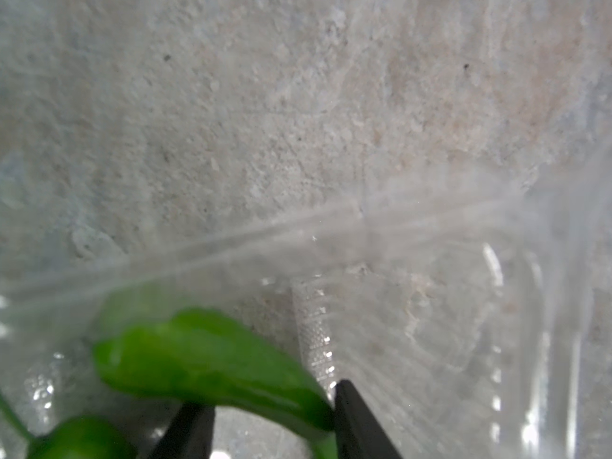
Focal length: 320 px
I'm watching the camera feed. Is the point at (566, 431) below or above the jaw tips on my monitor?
The point at (566, 431) appears below the jaw tips in the image.
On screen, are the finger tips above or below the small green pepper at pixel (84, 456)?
In the picture, the finger tips are above the small green pepper at pixel (84, 456).
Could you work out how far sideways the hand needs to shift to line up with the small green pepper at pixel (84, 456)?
About 4.5 cm to the left.
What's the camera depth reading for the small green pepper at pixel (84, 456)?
The camera is 7.5 cm from the small green pepper at pixel (84, 456).
